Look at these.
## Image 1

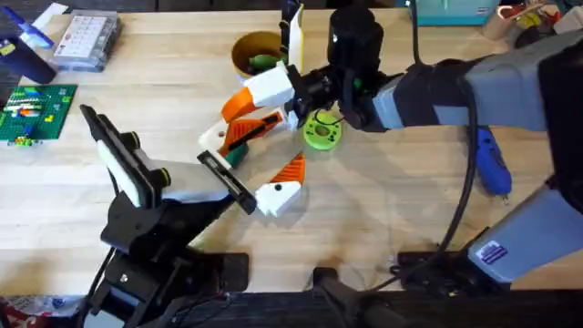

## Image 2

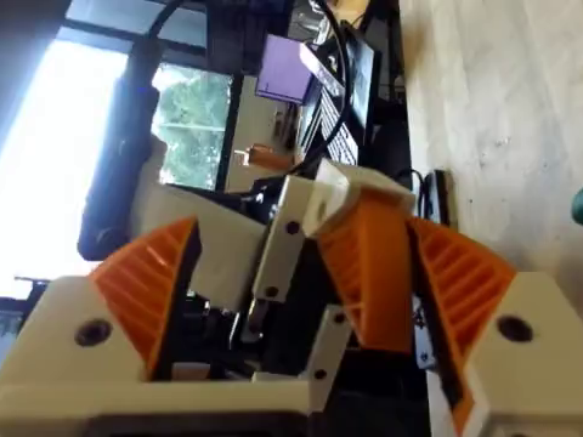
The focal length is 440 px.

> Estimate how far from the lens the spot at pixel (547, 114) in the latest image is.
about 12.6 in
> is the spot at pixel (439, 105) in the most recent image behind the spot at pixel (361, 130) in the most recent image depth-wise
no
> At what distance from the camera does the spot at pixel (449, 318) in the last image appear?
about 4.7 in
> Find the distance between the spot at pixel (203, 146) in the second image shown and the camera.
about 103.5 in
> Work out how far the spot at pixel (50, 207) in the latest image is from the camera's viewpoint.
about 85.4 in
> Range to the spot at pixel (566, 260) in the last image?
about 11.2 in
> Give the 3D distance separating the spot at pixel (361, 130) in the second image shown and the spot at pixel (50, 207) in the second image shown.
about 76.9 in
